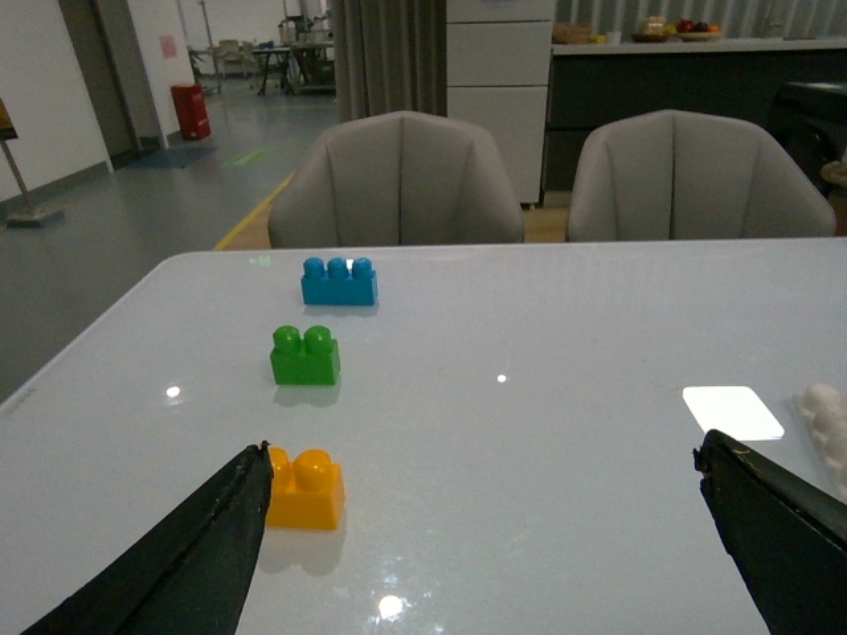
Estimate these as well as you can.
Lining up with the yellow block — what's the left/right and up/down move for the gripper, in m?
left 0.091, then down 0.217

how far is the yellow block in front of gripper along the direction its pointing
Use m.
0.188

